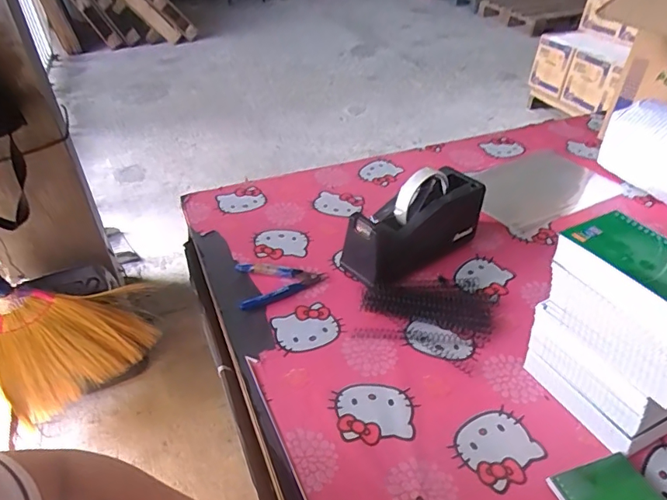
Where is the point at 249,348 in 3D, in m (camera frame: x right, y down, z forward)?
(-0.099, 0.117, 0.553)

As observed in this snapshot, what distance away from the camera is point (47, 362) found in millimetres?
1330

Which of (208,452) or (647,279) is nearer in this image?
(647,279)

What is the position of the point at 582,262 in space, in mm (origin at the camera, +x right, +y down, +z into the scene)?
(222, 13, 441)

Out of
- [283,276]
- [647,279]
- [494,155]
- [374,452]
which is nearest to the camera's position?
[647,279]

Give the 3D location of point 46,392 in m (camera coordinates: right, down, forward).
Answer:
(-0.844, 0.422, 1.356)

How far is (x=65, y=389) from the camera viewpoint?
1.389m

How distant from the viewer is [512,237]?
0.757 metres

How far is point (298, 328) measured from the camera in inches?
23.18

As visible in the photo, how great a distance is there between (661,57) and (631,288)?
0.682 meters

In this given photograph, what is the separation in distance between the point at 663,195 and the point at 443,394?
0.551 m

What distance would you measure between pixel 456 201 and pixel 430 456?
35.3 centimetres

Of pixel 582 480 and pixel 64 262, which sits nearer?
pixel 582 480

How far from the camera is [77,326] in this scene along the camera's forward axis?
1348mm

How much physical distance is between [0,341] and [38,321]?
0.338ft

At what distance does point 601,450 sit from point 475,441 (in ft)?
0.397

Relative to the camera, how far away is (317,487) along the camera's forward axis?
1.396 ft

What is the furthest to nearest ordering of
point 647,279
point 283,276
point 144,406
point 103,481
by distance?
1. point 144,406
2. point 283,276
3. point 647,279
4. point 103,481

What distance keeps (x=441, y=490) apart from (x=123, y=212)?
226.9cm

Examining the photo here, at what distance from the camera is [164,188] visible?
2.714 m

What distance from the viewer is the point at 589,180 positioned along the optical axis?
93.2 centimetres

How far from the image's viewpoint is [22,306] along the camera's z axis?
3.996 feet

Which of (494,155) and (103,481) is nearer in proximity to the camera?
(103,481)
